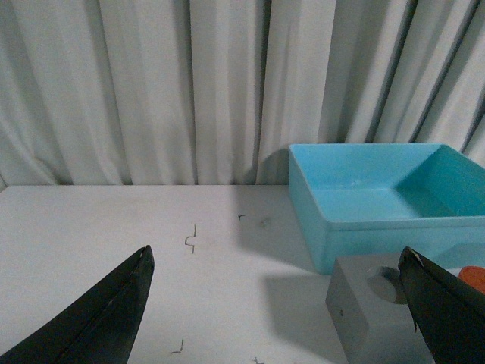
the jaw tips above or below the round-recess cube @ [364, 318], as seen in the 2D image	above
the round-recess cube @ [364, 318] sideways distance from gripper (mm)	106 right
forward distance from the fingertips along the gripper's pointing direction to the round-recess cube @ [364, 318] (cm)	10.3
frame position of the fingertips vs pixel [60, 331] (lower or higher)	higher
